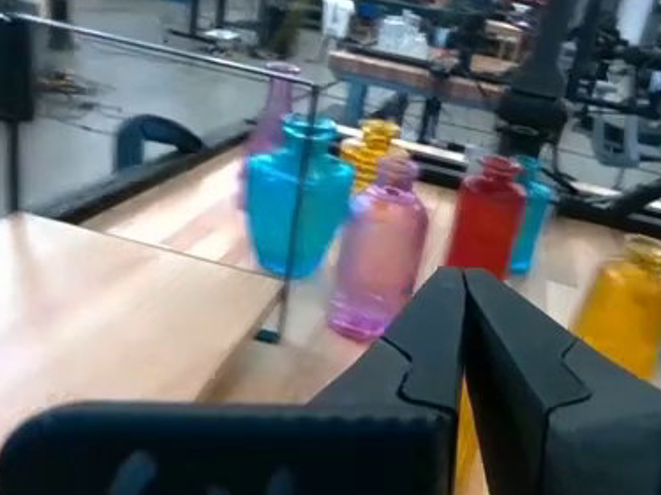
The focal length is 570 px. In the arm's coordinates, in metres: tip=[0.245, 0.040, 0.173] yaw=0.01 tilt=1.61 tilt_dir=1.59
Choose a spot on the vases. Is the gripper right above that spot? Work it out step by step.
Vases: pixel (383, 245)
Going straight down, the gripper lands: below the image
Gap right in the image ≈ -0.016 m
Gap up in the image ≈ 0.264 m
Image right, in the arm's axes = (cos(yaw), sin(yaw)) = (cos(0.01), sin(0.01)) = (1.000, 0.010)
Image up, in the arm's axes = (-sin(yaw), cos(yaw)) = (-0.010, 1.000)
Move = gap right × image right + gap up × image up = -0.016 × (1.000, 0.010) + 0.264 × (-0.010, 1.000) = (-0.019, 0.264) m
Goal = tip + move = (0.245, 0.040) + (-0.019, 0.264) = (0.226, 0.304) m
Length of the move = √((-0.019)² + 0.264²) = 0.265 m
Lined up (within 0.02 m)? 0.265 ≥ 0.02, so no
